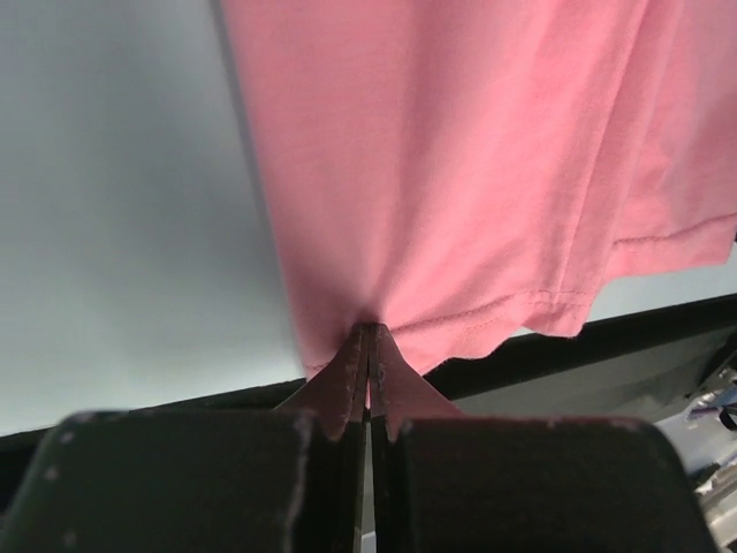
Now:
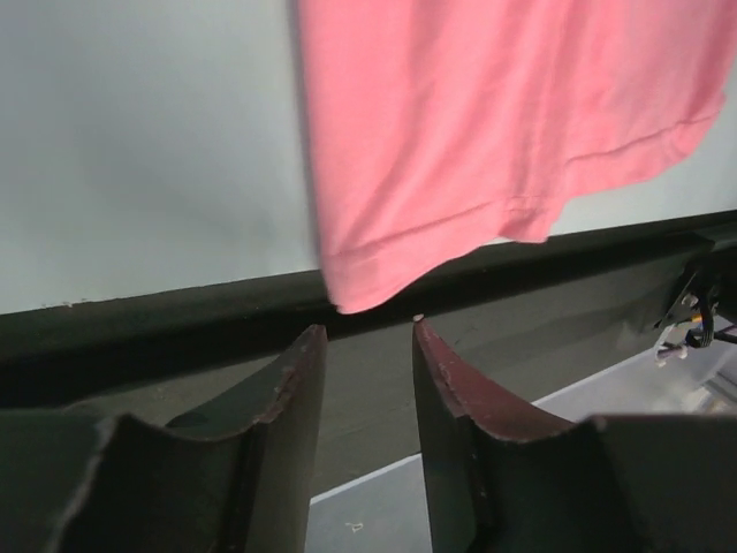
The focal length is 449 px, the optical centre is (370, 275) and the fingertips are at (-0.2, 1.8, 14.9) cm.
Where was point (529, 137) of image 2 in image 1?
[559, 231]
